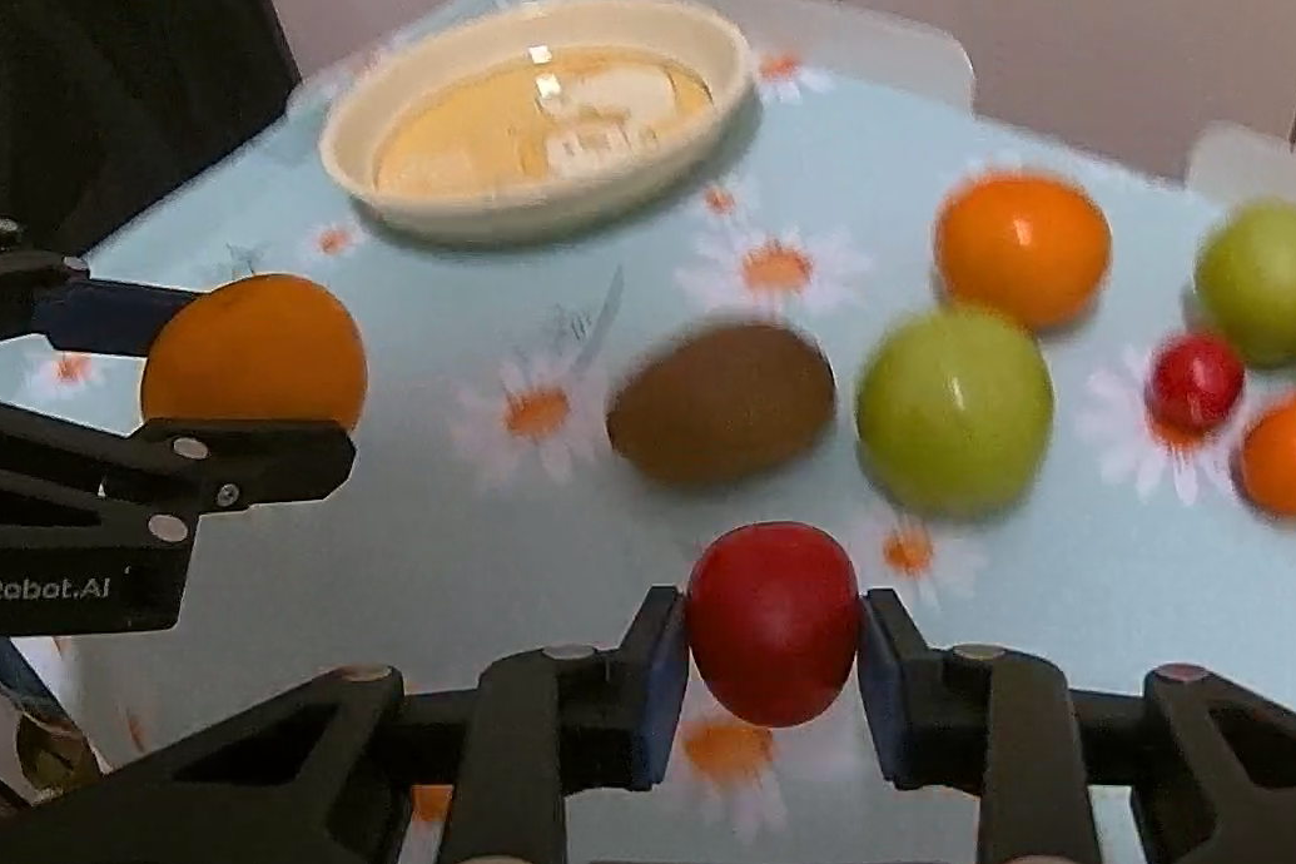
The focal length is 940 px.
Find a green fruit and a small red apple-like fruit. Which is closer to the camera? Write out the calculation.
Green fruit: at (1270, 272), depth: about 26.6 cm
Small red apple-like fruit: at (769, 611), depth: about 13.1 cm
Comparison: 13.1 < 26.6
Answer: small red apple-like fruit
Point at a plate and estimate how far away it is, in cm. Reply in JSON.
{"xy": [659, 29], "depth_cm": 45.6}
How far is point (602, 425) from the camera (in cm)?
29.5
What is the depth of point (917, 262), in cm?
34.2
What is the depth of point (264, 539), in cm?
26.9
